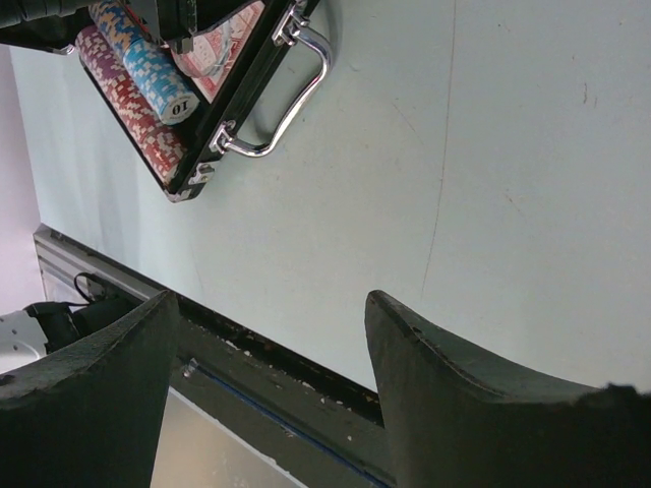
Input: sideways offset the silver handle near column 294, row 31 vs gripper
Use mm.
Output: Right 15 mm
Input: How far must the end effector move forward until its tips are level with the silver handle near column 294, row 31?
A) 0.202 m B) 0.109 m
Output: A
